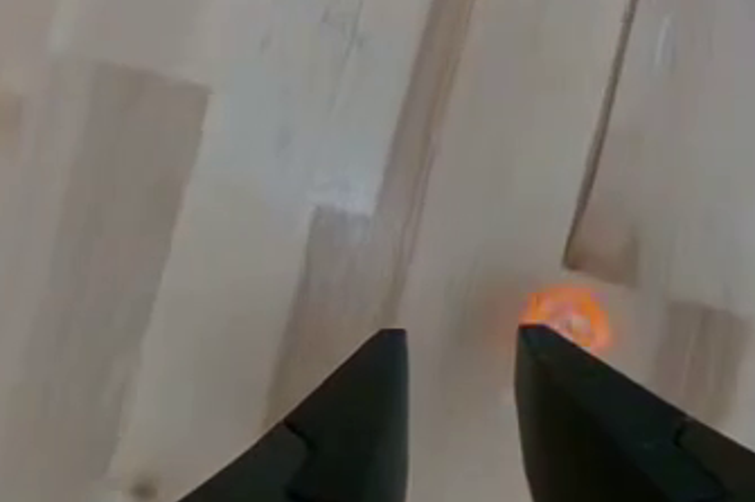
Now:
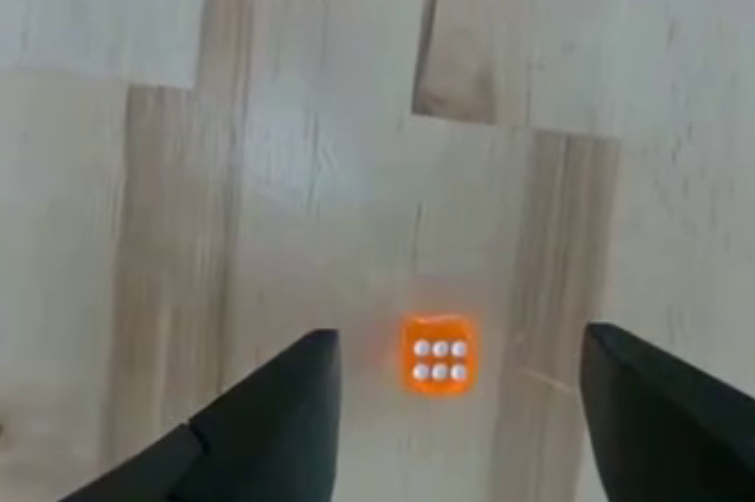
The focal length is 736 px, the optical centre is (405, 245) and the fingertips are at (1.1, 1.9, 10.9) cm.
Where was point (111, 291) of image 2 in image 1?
[269, 379]
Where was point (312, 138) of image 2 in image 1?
[470, 274]
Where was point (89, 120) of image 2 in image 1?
[276, 230]
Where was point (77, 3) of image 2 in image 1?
[283, 132]
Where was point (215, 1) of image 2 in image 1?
[402, 141]
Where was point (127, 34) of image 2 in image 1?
[320, 162]
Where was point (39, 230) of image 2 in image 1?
[217, 319]
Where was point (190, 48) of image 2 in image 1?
[374, 180]
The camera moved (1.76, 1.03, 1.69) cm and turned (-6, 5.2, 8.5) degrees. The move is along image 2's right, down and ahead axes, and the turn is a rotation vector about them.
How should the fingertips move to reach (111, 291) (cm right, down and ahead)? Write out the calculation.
In image 1: (269, 379)
Lens distortion: small
With the camera's turn undone = (269, 379) rotated by (6, -5.2, -8.5) degrees = (217, 326)
Disparity in x = 217 − 111 = 106 px
Pixels from centre = 217 − 405 = -188 px
Depth = (focal length × move right − pixels from centre × move ahead) ÷ disparity = (736 × 1.76 − (-188) × 1.69) ÷ 106 = (1295.36 − (-317.72)) ÷ 106 = 1613.08 ÷ 106 = 15.2 cm
Right of the camera = (x − centre x) × depth ÷ focal length = (111 − 405) × 15.2 ÷ 736 = -6.1 cm
Down from the camera = (y − centre y) × depth ÷ focal length = (291 − 245) × 15.2 ÷ 736 = 0.9 cm
From the fingertips = (right, down, depth) − fingertips = (-6.1, 0.9, 15.2) − (1.1, 1.9, 10.9) = (-7.2, -1.0, 4.3) cm
Is that point where the fingertips would close? no
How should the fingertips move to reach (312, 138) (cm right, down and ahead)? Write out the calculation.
In image 1: (470, 274)
Lens distortion: small
With the camera's turn undone = (470, 274) rotated by (6, -5.2, -8.5) degrees = (401, 192)
Disparity in x = 401 − 312 = 89 px
Pixels from centre = 401 − 405 = -4 px
Depth = (focal length × move right − pixels from centre × move ahead) ÷ disparity = (736 × 1.76 − (-4) × 1.69) ÷ 89 = (1295.36 − (-6.76)) ÷ 89 = 1302.12 ÷ 89 = 14.6 cm
Right of the camera = (x − centre x) × depth ÷ focal length = (312 − 405) × 14.6 ÷ 736 = -1.8 cm
Down from the camera = (y − centre y) × depth ÷ focal length = (138 − 245) × 14.6 ÷ 736 = -2.1 cm
From the fingertips = (right, down, depth) − fingertips = (-1.8, -2.1, 14.6) − (1.1, 1.9, 10.9) = (-2.9, -4.0, 3.7) cm
Is that point where the fingertips would close? no
